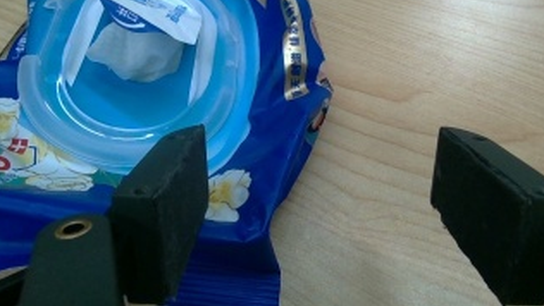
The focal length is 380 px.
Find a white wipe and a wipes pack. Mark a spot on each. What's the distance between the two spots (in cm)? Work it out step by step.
White wipe: pixel (142, 55), depth: about 14.5 cm
Wipes pack: pixel (167, 45), depth: about 14.7 cm
Gap across the image: about 1.0 cm
Depth gap = 14.7 - 14.5 = 0.2 cm
Straight-line distance = sqrt(gap across the image^2 + depth gap^2) = sqrt(1.0^2 + 0.2^2) = 1.0 cm
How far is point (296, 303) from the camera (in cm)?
12.7
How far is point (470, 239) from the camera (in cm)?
8.3
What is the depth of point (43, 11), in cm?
15.2
